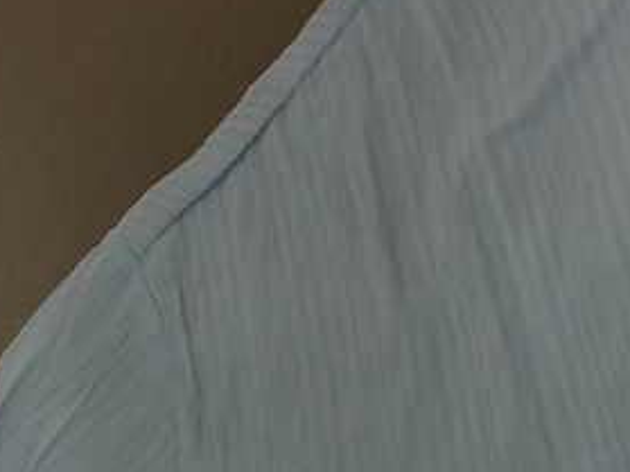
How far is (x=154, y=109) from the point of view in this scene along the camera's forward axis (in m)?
0.38

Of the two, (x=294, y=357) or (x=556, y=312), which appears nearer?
(x=556, y=312)

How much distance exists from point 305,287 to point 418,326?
1.64 inches

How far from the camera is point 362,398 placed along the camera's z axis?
0.30m

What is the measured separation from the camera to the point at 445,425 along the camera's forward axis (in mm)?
289

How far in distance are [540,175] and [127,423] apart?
157 millimetres

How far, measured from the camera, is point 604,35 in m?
0.30

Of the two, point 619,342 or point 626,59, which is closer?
point 619,342

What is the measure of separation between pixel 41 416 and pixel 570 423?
0.19 m

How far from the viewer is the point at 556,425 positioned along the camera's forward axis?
10.76 inches

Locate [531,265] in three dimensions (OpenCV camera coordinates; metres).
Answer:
(0.061, 0.008, 0.290)

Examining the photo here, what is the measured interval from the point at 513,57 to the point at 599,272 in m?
0.07

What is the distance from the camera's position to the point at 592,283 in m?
0.28

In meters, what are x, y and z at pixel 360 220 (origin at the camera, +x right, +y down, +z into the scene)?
(0.014, -0.005, 0.322)

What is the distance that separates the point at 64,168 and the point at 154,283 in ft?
0.22

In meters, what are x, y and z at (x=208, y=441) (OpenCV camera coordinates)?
(-0.033, 0.065, 0.327)

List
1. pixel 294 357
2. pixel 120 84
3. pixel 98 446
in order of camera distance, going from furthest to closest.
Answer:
pixel 120 84, pixel 98 446, pixel 294 357

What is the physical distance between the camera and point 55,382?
36.5 cm

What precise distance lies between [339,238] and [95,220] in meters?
0.10

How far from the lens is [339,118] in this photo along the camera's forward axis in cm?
33.6

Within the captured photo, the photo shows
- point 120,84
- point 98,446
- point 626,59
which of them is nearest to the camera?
point 626,59

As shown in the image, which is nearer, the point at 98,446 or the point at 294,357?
the point at 294,357

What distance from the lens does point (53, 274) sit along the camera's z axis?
379 millimetres
